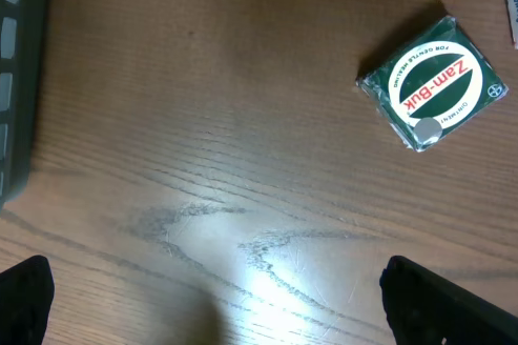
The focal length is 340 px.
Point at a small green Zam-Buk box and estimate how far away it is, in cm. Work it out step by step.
Location: (436, 83)
Opposite edges: (404, 47), (460, 124)
Span in the image = √((460 − 404)² + (124 − 47)²) = 95 px
True span ≈ 6.1 cm
Depth = focal length × true span ÷ span in the image = 340 × 6.1 ÷ 95 = 21.8 cm
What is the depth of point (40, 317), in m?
0.09
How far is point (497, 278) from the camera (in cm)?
25.1
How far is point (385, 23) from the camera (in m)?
0.24
